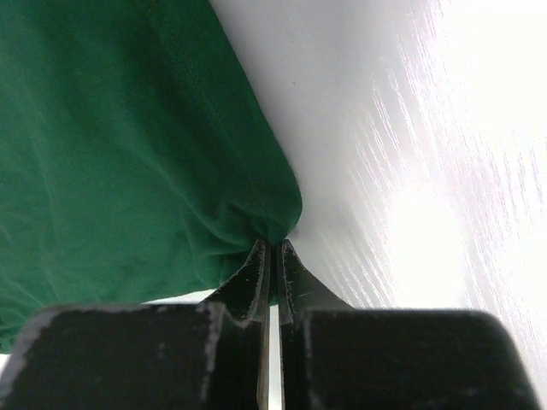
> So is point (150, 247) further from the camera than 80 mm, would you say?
Yes.
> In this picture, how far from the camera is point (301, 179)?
It's roughly 14.3 cm from the lens.
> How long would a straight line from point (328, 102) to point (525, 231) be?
~9.1 cm
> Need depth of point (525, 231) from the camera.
It's roughly 12.7 cm from the lens.
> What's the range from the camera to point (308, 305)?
About 7.7 cm from the camera.
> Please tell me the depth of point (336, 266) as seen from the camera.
About 16.6 cm.
